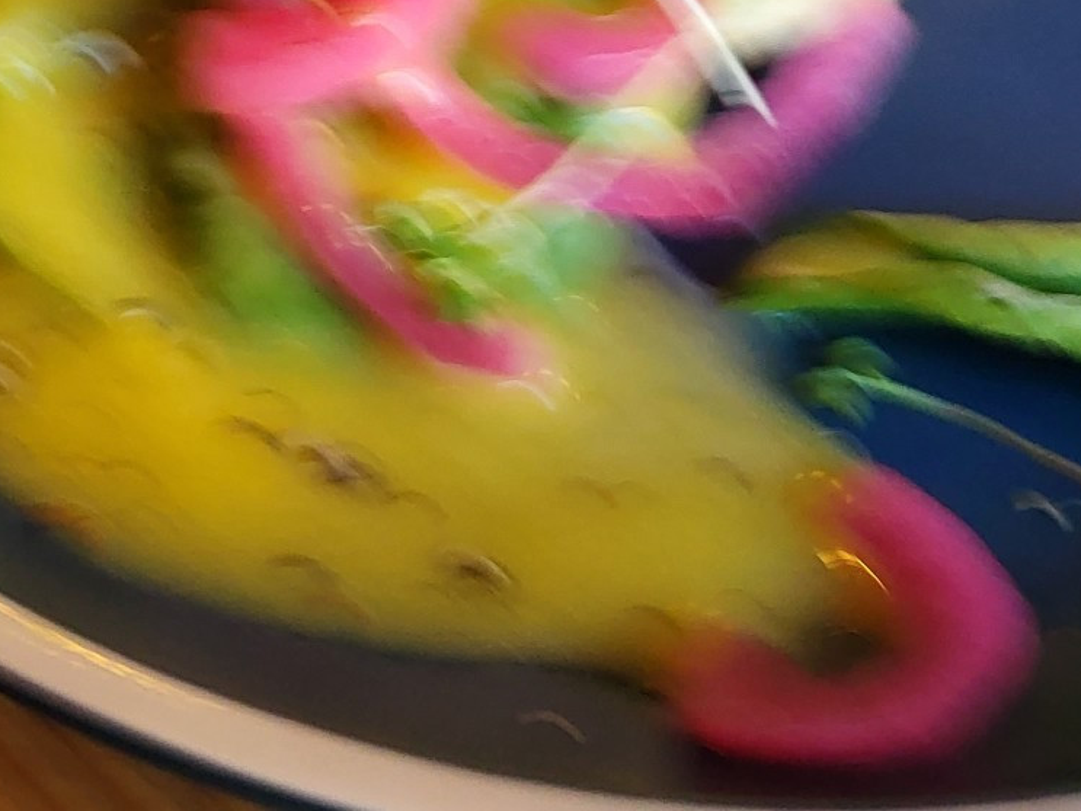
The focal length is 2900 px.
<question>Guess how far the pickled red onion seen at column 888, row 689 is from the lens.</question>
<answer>10.0 inches or so.</answer>
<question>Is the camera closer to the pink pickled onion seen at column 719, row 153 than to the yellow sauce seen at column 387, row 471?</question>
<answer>no</answer>
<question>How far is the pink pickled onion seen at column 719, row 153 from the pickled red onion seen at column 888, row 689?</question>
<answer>~3.0 inches</answer>
